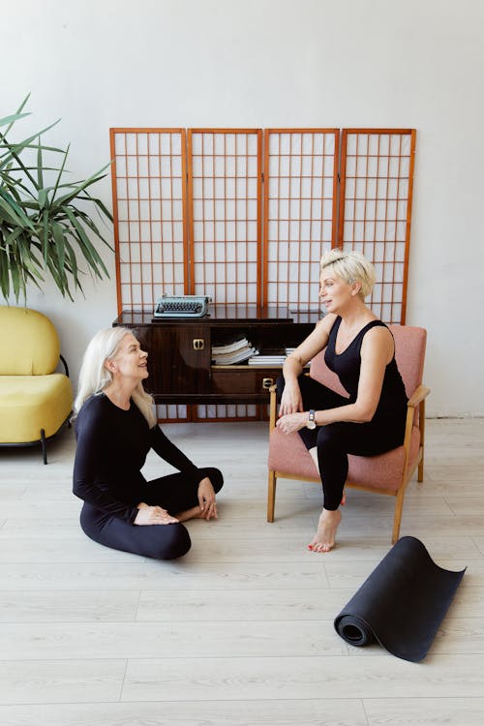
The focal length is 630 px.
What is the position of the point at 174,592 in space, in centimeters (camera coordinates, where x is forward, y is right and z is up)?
(230, -24, -84)

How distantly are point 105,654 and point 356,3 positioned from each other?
3.54 m

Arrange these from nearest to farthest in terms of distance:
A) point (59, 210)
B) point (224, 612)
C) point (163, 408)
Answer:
point (224, 612) < point (59, 210) < point (163, 408)

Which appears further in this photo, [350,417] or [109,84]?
[109,84]

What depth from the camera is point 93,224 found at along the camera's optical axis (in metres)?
3.62

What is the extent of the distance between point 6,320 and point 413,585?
8.97 feet

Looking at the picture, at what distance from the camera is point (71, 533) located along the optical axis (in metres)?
2.71

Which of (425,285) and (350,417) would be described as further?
(425,285)

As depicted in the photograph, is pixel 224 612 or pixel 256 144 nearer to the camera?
pixel 224 612

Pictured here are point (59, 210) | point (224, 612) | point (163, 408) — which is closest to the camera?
point (224, 612)

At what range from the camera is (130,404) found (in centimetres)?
259

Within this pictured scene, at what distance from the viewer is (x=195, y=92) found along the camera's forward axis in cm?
369

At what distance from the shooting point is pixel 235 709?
1.78 meters

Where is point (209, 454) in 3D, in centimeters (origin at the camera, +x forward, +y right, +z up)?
(363, -19, -53)

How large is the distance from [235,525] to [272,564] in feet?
1.15

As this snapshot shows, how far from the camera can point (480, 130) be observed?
3791 mm

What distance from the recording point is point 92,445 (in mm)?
2383

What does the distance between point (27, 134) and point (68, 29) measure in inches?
24.6

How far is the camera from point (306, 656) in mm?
1977

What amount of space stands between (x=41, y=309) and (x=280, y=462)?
2041 mm

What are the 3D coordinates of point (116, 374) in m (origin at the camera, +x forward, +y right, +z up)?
(2.48, -0.49, -0.04)

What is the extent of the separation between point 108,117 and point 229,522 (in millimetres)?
2440

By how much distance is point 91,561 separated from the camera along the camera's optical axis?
98.1 inches
